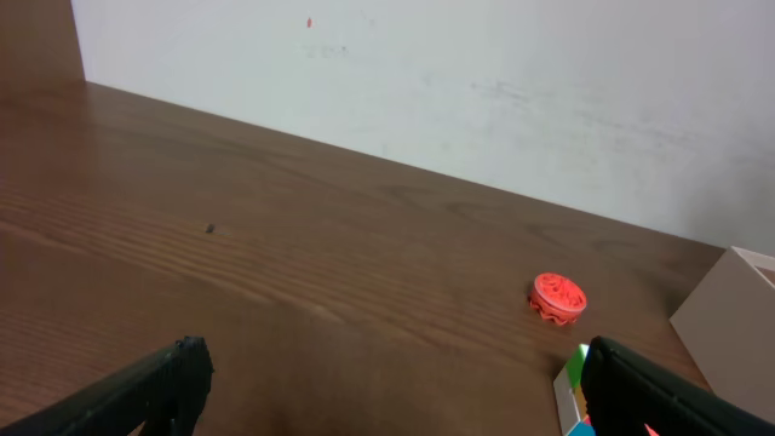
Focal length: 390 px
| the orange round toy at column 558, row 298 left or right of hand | right |
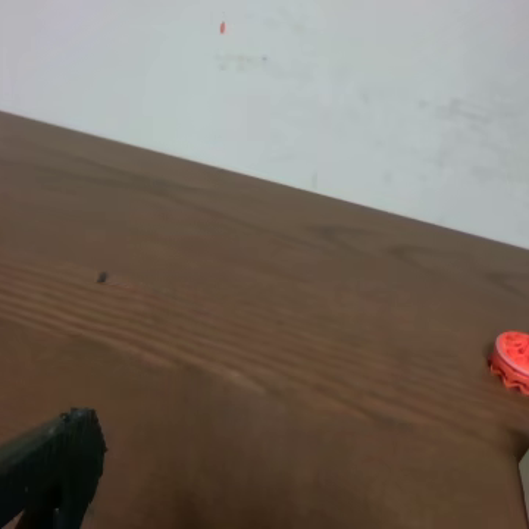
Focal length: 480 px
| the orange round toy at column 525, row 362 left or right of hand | right |
